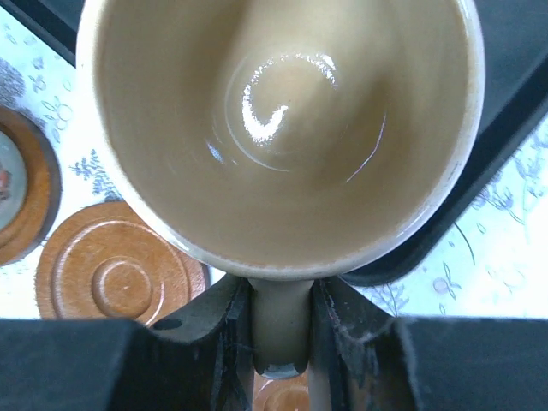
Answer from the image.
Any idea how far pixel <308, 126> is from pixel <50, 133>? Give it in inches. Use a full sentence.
The 3D distance between pixel <308, 126> and pixel <50, 133> comes to 7.5 inches.
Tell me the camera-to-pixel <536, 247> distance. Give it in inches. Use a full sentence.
Pixel <536, 247> lies at roughly 8.3 inches from the camera.
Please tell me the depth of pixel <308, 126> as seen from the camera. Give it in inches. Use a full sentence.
Pixel <308, 126> sits 5.5 inches from the camera.
